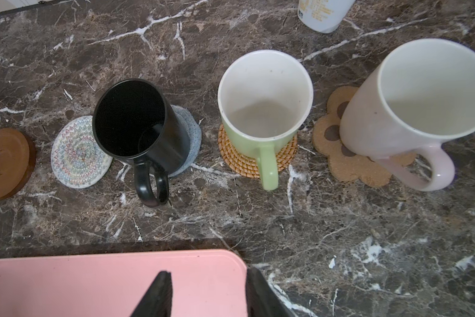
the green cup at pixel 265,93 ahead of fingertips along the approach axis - 19 centimetres
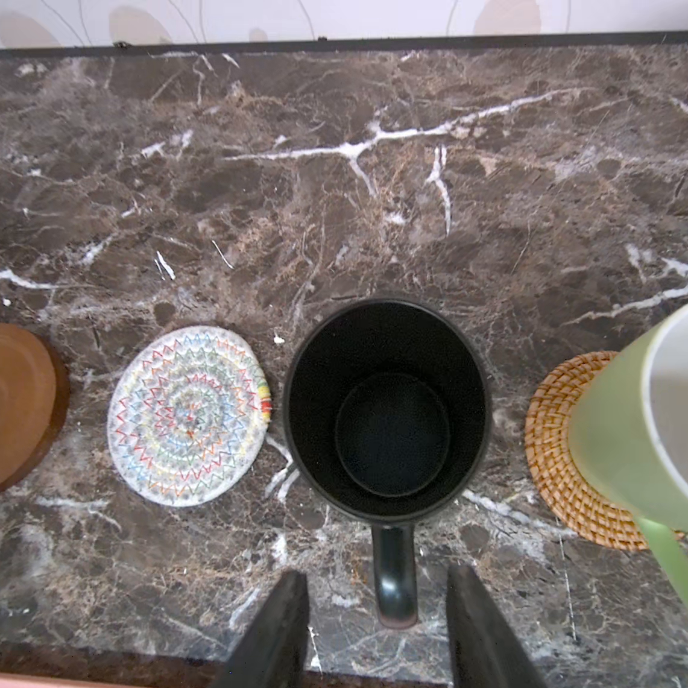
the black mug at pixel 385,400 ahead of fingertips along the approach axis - 15 centimetres
